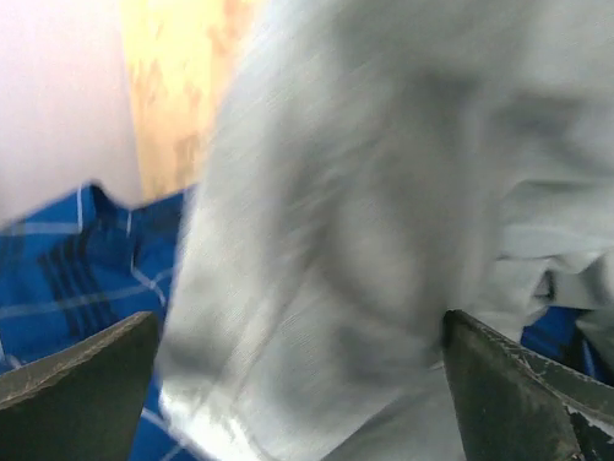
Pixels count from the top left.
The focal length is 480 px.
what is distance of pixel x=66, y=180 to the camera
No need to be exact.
approx. 58 cm
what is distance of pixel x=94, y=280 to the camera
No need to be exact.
approx. 42 cm
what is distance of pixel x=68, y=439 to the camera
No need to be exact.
approx. 10 cm
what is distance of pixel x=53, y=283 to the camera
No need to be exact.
approx. 39 cm
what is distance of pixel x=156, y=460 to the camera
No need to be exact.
approx. 23 cm
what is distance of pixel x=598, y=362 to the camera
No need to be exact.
approx. 33 cm
